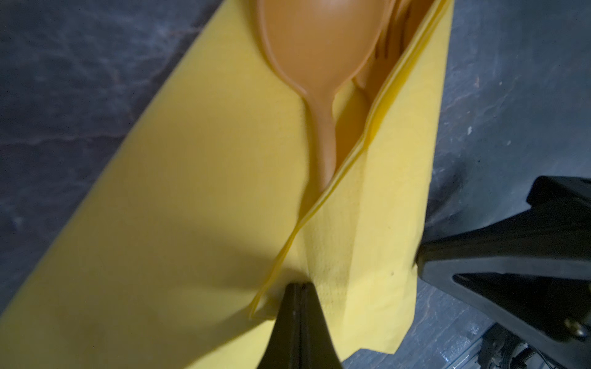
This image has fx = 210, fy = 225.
Pixel (88, 49): less than 20 millimeters from camera?
no

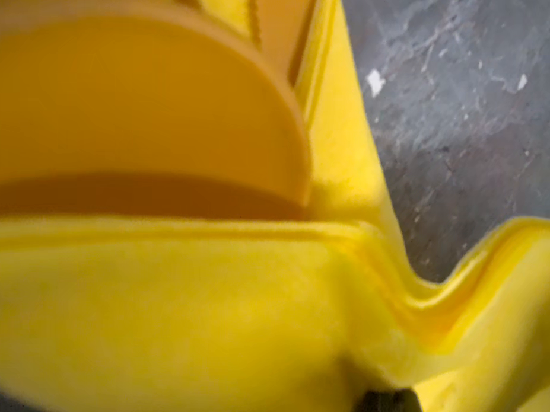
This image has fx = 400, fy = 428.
Pixel (337, 67): less than 30 millimeters from camera?
no

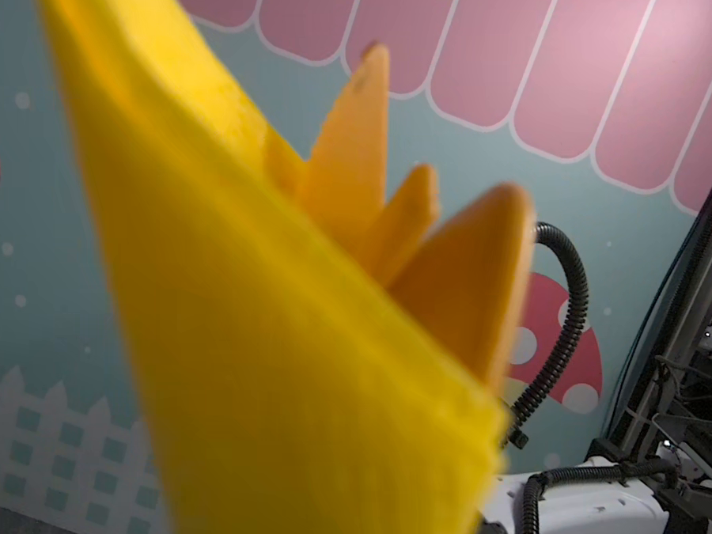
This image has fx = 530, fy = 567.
Pixel (1, 225): less than 2000 millimeters from camera?
yes

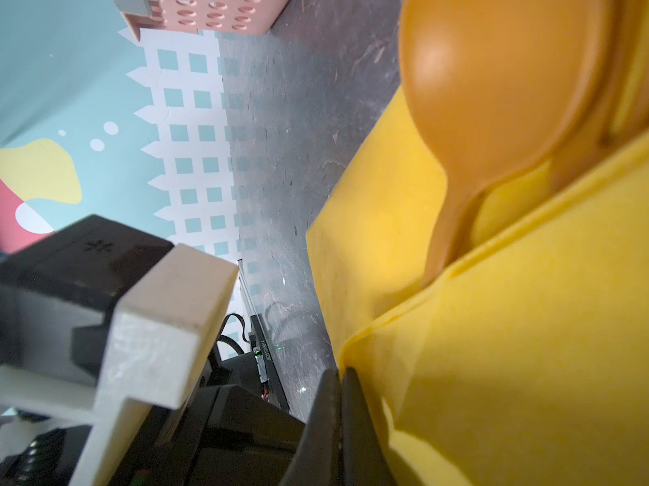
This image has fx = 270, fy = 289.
Pixel (88, 237): less than 45 millimeters from camera?
no

